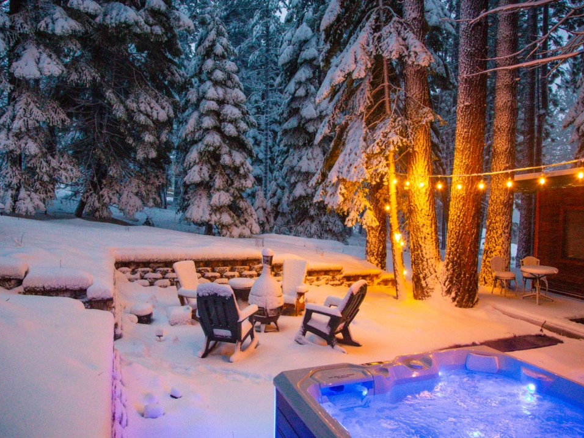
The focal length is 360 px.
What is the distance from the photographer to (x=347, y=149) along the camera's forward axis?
8299mm

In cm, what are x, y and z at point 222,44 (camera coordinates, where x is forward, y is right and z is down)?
(1265, -244, -617)

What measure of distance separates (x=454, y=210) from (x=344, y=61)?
4.14 meters

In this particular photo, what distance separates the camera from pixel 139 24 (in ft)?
33.9

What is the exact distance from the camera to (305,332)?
5.44 m

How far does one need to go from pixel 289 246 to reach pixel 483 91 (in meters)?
6.45

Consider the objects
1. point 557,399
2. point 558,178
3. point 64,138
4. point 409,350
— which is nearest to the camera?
point 557,399

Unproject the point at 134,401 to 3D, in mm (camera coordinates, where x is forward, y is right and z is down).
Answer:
(3134, -1369, 1592)

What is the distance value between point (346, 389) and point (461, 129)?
21.6ft

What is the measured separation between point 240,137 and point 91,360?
11.4m

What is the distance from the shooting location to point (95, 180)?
1098 cm

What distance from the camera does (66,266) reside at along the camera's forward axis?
17.6ft

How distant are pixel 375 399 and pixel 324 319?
6.35 feet

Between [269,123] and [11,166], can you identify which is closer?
[11,166]

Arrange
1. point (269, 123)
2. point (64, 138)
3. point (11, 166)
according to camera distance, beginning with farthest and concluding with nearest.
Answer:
point (269, 123) → point (64, 138) → point (11, 166)

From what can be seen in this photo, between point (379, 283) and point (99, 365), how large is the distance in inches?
313

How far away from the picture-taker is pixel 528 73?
12154 millimetres

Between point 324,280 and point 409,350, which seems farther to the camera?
point 324,280

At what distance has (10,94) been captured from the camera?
9760 mm

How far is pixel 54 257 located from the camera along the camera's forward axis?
18.5ft

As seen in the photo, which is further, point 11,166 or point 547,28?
point 547,28

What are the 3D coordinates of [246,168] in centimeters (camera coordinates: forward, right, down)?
(1290, -163, -183)

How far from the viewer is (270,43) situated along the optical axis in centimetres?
1926
